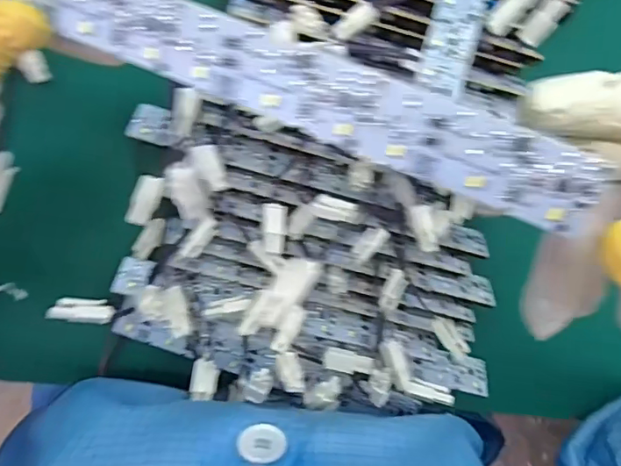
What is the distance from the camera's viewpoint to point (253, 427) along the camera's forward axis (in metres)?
0.232

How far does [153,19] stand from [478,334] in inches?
17.52

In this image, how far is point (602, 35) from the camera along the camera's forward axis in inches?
17.93

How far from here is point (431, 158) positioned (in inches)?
5.83

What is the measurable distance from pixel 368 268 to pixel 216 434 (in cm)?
13.1

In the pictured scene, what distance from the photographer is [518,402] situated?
1.609 feet

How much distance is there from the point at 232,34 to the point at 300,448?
0.166 m

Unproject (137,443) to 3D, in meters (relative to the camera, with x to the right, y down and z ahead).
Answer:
(-0.069, 0.084, 0.222)

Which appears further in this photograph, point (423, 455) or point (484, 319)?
point (484, 319)

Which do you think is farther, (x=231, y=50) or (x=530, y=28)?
(x=530, y=28)

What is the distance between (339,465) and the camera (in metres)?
0.221

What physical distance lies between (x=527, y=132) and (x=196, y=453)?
17.5cm

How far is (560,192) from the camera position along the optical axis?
0.139 metres

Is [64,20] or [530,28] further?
[530,28]

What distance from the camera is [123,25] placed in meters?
0.164

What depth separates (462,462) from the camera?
0.745 ft

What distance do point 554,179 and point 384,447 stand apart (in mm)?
147

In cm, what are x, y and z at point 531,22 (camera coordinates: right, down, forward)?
(12.1, -11.5, 27.4)

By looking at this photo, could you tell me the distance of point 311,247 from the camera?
0.317 metres

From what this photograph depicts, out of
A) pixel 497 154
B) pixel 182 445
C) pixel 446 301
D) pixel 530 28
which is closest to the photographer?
pixel 497 154

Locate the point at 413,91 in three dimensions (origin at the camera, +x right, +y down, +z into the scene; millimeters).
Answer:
(29, -39, 142)

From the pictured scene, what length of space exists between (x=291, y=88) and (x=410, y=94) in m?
0.035

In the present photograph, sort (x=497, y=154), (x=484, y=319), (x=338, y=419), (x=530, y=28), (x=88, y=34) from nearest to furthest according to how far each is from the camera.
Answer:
(x=497, y=154) → (x=88, y=34) → (x=338, y=419) → (x=530, y=28) → (x=484, y=319)
